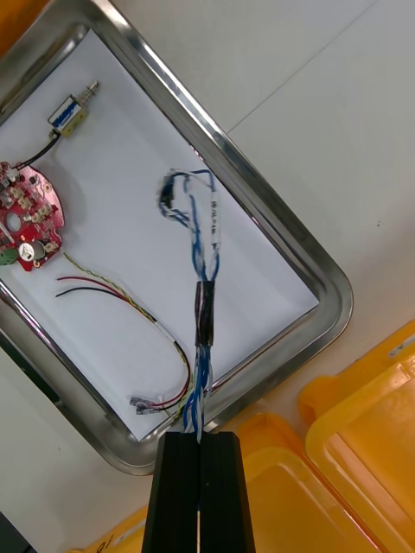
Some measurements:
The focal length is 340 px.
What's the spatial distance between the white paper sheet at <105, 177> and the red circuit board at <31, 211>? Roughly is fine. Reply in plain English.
The distance is about 70 mm.

